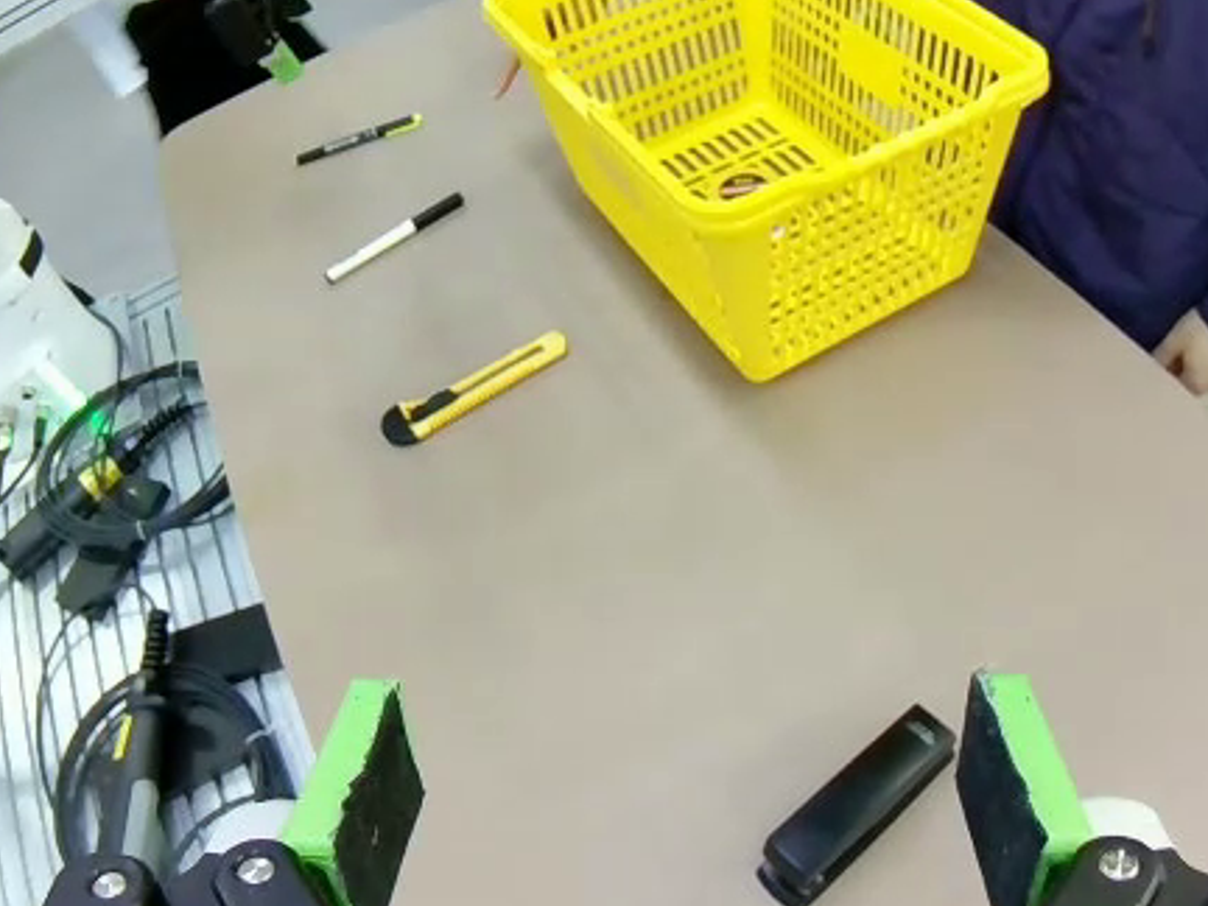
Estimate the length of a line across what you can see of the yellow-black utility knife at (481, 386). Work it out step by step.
Real size ≈ 14.6 cm
Opposite edges: (385, 435), (567, 344)
Apparent size = √((567 − 385)² + (435 − 344)²) = 203 px
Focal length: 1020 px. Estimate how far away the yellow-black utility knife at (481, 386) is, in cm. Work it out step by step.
Depth = focal length × real size / apparent size = 1020 × 14.6 / 203 = 73.4 cm
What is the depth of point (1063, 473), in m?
0.605
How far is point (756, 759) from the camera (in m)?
0.521
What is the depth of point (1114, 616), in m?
0.538
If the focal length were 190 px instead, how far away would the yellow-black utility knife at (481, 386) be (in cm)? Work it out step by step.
Depth = focal length × real size / apparent size = 190 × 14.6 / 203 = 13.7 cm
